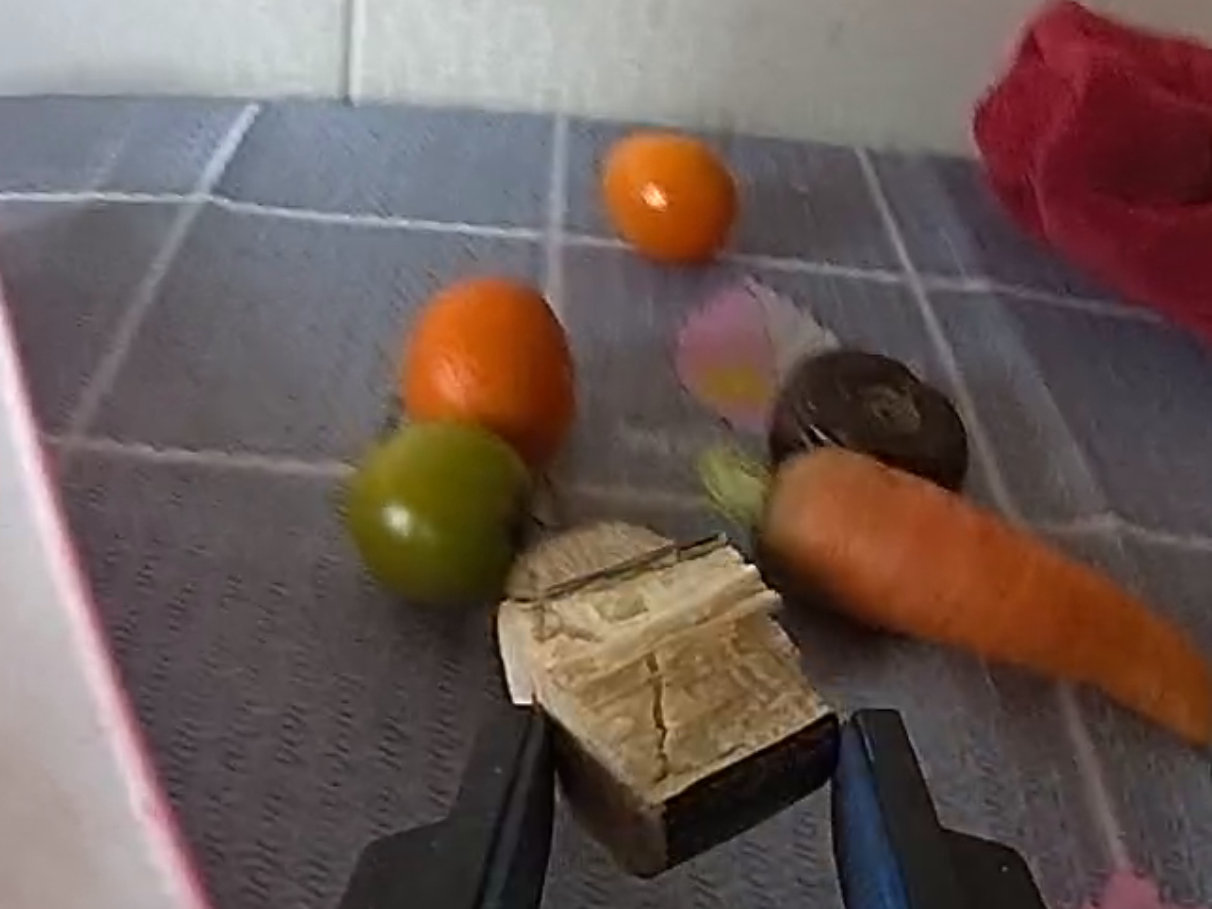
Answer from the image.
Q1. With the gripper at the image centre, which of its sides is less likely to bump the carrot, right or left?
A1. left

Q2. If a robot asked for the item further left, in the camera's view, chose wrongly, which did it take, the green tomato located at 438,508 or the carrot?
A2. the carrot

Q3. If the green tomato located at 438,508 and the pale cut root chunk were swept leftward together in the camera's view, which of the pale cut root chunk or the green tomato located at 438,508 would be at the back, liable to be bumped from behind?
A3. the pale cut root chunk

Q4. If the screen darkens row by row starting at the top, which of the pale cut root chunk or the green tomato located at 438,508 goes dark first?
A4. the green tomato

